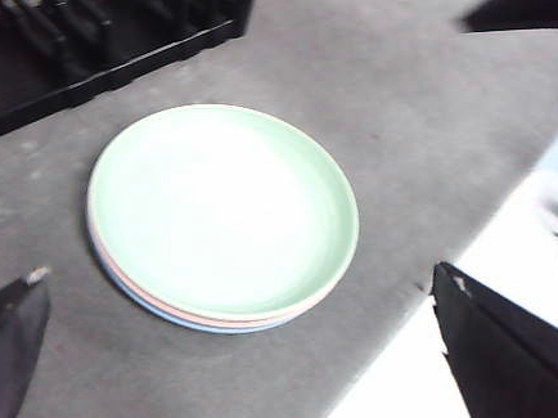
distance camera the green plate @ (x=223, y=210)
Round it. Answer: Around 19 inches.
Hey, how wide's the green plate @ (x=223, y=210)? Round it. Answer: About 8 inches across.
